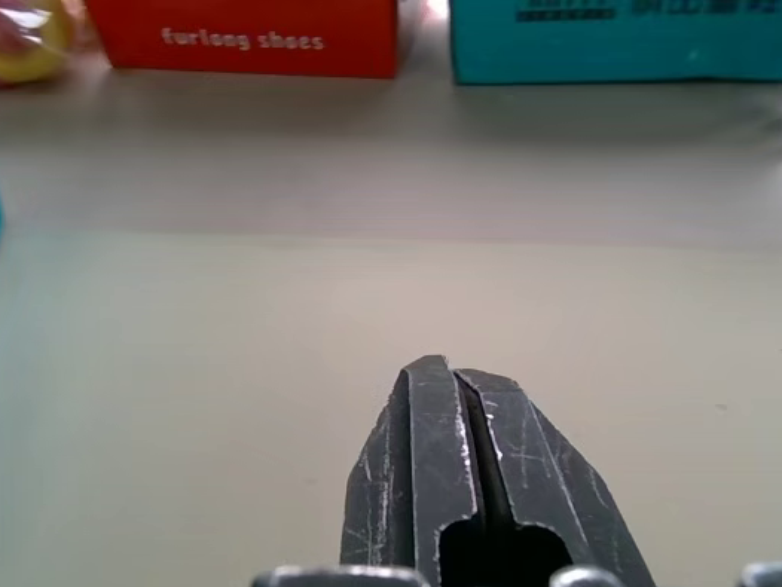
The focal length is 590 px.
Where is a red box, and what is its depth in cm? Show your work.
Position in the image: (247, 33)
Opposite edges: (101, 39), (396, 39)
Apparent span = 396 - 101 = 295 px
Actual span ≈ 13.8 cm
Distance from the camera = focal length * actual span / apparent span = 590 * 13.8 / 295 = 27.6 cm
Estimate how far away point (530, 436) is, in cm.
7.2
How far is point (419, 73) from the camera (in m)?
0.277
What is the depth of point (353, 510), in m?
0.066
